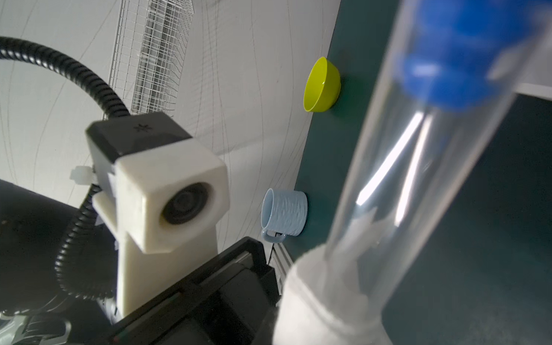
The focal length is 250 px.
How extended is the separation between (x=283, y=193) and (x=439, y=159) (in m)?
0.51

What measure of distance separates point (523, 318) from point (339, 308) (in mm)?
210

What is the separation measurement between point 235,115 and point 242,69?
10.6 cm

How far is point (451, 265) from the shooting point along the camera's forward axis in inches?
8.85

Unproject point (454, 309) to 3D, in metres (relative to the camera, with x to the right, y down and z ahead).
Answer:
(0.169, 0.121, 0.213)

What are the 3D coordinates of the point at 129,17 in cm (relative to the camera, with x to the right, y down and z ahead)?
(-29.3, -29.2, 55.4)

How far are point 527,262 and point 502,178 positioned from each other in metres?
0.07

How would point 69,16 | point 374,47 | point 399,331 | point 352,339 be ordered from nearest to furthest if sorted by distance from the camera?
point 352,339
point 399,331
point 374,47
point 69,16

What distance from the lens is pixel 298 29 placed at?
2.126ft

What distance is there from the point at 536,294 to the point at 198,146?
25.0cm

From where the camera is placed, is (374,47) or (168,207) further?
(374,47)

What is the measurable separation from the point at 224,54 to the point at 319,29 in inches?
10.07

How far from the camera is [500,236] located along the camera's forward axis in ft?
0.63

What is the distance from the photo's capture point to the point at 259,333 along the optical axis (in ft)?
0.26

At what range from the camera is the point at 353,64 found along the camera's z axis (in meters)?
0.50

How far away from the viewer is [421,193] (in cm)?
7.6

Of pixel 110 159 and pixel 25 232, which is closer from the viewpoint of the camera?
pixel 110 159

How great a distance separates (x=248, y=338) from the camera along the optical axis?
0.329ft

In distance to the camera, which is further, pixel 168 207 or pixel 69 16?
pixel 69 16

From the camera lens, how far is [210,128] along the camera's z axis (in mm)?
640

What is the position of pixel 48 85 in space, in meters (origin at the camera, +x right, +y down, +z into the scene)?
(-0.445, -0.158, 0.557)

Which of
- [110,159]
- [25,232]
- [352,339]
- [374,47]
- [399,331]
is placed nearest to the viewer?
[352,339]

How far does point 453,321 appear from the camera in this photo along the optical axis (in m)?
0.21
